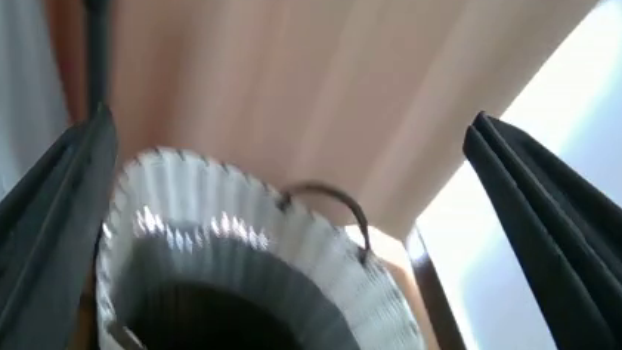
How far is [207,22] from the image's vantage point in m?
0.706

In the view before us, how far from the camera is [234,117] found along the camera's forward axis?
89.3 centimetres

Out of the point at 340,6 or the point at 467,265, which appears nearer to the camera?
the point at 340,6

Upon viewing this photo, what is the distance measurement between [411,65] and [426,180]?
324 millimetres

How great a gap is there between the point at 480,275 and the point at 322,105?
50.9cm

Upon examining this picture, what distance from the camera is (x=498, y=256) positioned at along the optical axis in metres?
1.044

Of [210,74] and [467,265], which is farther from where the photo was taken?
[467,265]

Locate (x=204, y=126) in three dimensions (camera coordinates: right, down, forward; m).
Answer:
(-0.201, -0.091, 0.888)

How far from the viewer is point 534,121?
95.8 centimetres

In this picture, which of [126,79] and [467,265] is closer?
[126,79]

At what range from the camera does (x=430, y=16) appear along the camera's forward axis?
828 millimetres

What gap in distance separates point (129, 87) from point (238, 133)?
0.784ft

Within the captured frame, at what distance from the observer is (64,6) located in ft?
2.040

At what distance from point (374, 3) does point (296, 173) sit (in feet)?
1.430

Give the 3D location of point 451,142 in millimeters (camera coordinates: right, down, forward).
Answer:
(289, -69, 1046)

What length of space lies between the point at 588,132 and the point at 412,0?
0.382 metres

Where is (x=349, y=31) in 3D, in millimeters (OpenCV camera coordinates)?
(62, -239, 805)

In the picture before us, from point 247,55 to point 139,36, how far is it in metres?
0.177

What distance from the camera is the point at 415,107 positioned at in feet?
3.226

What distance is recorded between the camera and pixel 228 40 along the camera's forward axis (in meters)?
0.744

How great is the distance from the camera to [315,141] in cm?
102.0
